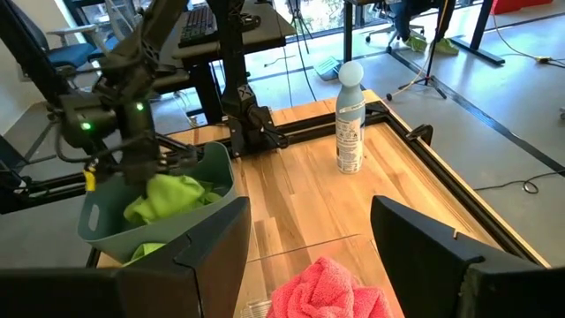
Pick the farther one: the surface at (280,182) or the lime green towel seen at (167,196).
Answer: surface at (280,182)
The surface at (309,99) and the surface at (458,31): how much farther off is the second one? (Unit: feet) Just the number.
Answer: 2.5
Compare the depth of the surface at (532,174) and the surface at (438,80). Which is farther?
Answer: surface at (438,80)
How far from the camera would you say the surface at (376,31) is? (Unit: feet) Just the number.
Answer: 11.4
